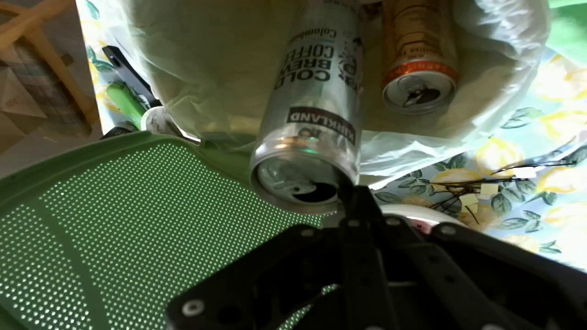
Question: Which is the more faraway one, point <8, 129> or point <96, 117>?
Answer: It's point <96, 117>.

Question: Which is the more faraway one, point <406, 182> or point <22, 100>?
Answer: It's point <22, 100>.

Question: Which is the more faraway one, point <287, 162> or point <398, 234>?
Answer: It's point <287, 162>.

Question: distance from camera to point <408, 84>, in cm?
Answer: Looks like 25.3 centimetres.

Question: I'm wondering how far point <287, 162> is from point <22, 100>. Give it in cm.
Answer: Somewhere around 143.5 centimetres.

